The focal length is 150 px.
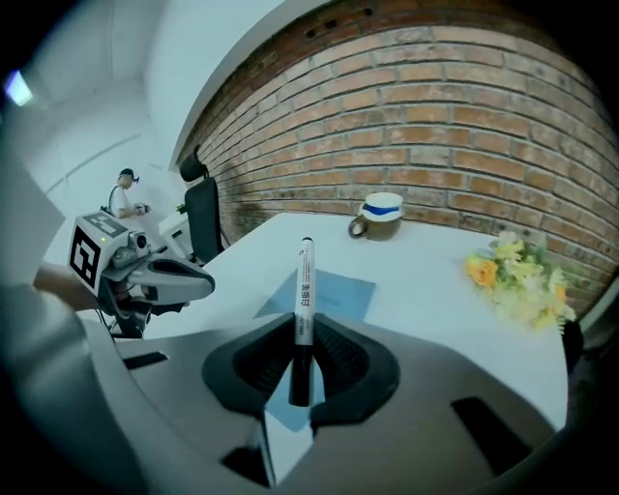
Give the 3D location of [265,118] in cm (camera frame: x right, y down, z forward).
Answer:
(-17.9, -54.5, 50.6)

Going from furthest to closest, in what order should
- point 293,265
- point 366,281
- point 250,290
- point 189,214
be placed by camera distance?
point 189,214, point 293,265, point 250,290, point 366,281

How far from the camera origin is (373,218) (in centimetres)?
27.5

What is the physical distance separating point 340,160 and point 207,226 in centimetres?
77.4

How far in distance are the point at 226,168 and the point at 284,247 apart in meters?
0.88

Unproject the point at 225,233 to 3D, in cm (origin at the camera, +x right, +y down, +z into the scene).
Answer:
(-95.2, -12.3, 159.2)

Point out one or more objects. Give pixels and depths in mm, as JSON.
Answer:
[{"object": "marker", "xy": [303, 295], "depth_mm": 121}]

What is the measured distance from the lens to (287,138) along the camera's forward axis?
51.5 centimetres

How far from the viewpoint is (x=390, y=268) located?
0.798 ft

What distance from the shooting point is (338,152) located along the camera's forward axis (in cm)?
44.2

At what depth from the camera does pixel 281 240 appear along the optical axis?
41.2cm

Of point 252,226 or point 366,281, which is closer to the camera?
point 366,281

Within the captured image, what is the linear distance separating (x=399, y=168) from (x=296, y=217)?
1.235ft

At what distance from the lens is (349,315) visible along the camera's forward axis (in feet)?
0.60

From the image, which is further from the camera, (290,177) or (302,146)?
(290,177)

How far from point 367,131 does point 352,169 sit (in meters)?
0.13

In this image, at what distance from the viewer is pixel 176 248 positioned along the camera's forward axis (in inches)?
49.67

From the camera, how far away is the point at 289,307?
0.710 ft
